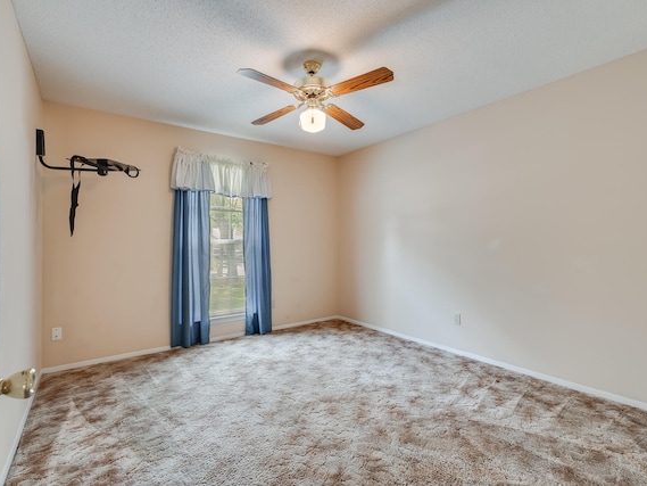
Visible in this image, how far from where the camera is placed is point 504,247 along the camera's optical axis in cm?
322

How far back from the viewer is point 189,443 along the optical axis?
2097mm

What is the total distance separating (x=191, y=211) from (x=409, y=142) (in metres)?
2.78

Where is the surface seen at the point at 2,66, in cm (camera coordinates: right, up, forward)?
(-171, 94, 184)

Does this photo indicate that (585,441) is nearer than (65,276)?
Yes

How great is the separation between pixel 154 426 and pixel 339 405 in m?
1.28

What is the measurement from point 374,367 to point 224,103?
2.98 meters

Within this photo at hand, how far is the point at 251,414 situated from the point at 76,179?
9.35 ft

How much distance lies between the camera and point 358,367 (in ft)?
10.8

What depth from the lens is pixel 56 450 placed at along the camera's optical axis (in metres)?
2.05

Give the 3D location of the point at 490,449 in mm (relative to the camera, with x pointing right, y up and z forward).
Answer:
(1000, -1229, 1980)

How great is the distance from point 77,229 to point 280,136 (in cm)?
245

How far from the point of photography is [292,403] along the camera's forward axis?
2.58 meters

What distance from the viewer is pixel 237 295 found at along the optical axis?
4434 millimetres

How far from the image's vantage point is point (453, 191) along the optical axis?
368 centimetres

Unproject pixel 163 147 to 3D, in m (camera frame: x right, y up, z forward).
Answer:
(-1.84, 1.10, 3.91)

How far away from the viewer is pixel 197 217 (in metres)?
4.05

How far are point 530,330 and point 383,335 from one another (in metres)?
1.80

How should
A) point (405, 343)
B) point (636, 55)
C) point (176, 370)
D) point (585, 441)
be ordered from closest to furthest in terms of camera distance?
point (585, 441), point (636, 55), point (176, 370), point (405, 343)

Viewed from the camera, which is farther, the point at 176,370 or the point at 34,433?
the point at 176,370

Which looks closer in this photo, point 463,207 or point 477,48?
point 477,48

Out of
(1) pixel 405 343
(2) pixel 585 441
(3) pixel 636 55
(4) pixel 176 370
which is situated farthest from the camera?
(1) pixel 405 343

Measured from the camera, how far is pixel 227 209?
14.4 feet
